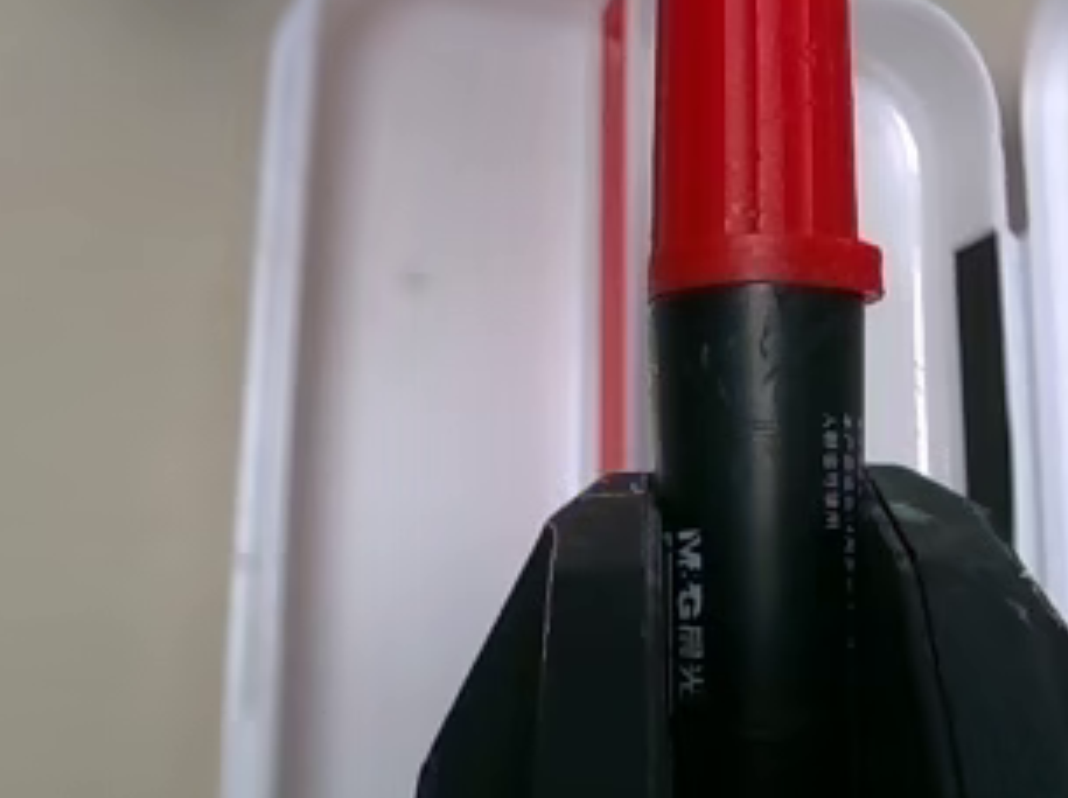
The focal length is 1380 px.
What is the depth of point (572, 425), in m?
0.16
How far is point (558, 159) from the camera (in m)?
0.17
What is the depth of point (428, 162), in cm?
16.6
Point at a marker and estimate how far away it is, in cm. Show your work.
Location: (765, 127)
Edges: (663, 511), (856, 511)
Size in pixels = 856 - 663 = 193 px
Actual size: about 1.6 cm
Depth = focal length * actual size / size in pixels = 1380 * 1.6 / 193 = 11.4 cm
